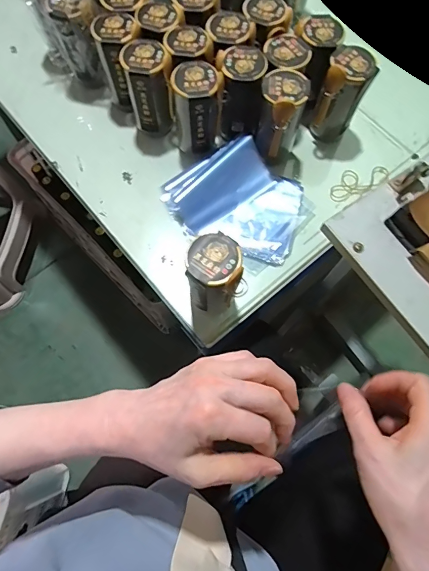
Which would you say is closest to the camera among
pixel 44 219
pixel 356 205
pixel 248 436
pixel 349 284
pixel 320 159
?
pixel 248 436

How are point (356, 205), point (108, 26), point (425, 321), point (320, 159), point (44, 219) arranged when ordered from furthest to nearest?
point (44, 219) → point (320, 159) → point (108, 26) → point (356, 205) → point (425, 321)

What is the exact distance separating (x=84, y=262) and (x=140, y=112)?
66.3cm

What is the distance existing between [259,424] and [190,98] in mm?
436

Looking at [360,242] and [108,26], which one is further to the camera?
[108,26]

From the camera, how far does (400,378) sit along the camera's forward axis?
0.339m

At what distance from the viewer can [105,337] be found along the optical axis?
113.4 cm

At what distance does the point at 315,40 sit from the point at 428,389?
50.0 centimetres

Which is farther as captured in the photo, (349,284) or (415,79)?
(349,284)

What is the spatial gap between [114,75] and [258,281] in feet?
1.282

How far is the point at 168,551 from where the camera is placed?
37.2 centimetres

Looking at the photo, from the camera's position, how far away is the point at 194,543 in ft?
1.261

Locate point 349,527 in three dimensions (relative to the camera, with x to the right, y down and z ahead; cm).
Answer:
(18.8, 33.8, 53.6)

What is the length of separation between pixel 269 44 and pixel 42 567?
2.117 feet

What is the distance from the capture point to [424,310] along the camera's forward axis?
39.4 centimetres

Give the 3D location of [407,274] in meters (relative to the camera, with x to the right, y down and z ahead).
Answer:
(0.205, -0.012, 0.408)

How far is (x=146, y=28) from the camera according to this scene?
55.9 cm

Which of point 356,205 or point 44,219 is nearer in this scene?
point 356,205

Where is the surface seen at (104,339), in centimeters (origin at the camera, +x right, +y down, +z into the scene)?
(-32.5, 16.0, 113.4)

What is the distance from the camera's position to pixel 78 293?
3.780 feet

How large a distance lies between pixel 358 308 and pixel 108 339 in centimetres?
72.9

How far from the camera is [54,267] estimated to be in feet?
3.896

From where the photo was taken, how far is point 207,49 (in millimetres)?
545
